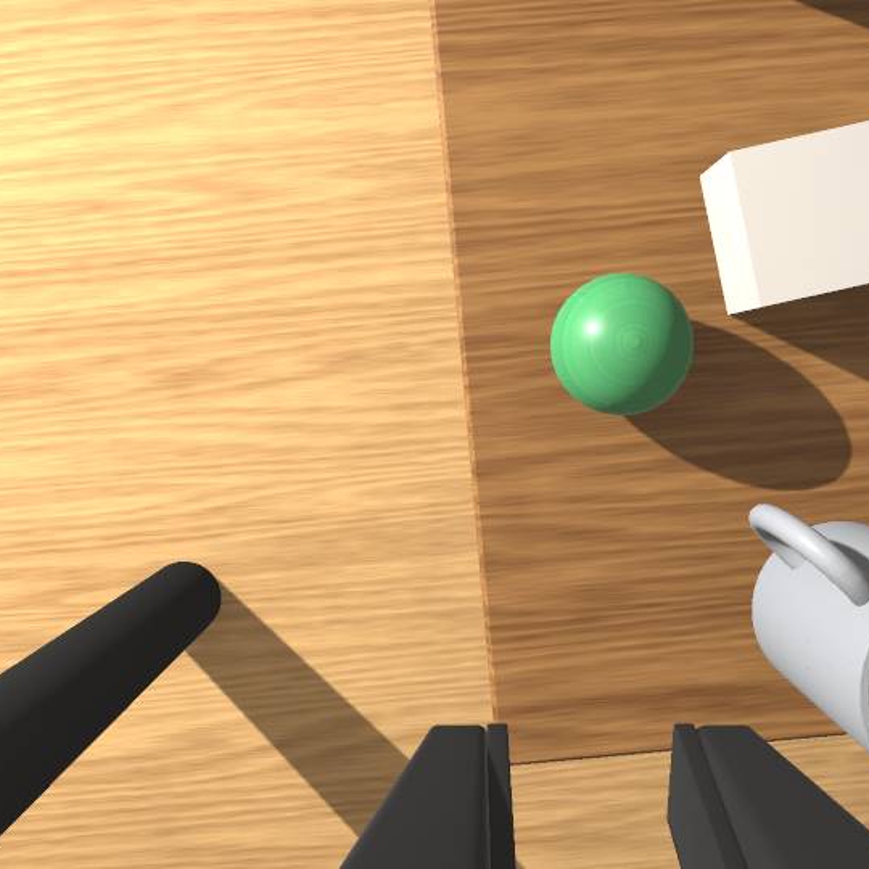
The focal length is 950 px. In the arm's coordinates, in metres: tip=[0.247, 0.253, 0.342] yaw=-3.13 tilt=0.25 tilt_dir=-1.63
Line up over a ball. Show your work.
Ball: pixel (621, 343)
Spot straight below the gripper: (480, 456)
Error right in the image ≈ 0.051 m
Error up in the image ≈ 0.046 m
Image right, in the arm's axes = (cos(yaw), sin(yaw)) = (cos(-3.13), sin(-3.13)) = (-1.000, -0.012)
Image up, in the arm's axes = (-sin(yaw), cos(yaw)) = (0.012, -1.000)
Move = error right · image right + error up · image up = 0.051 · (-1.000, -0.012) + 0.046 · (0.012, -1.000) = (-0.050, -0.047) m
New position = tip + move = (0.247, 0.253) + (-0.050, -0.047) = (0.197, 0.206) m
Length of the move = √((-0.050)² + (-0.047)²) = 0.069 m
Lined up already (within 0.02 m)? 0.069 ≥ 0.02, so no
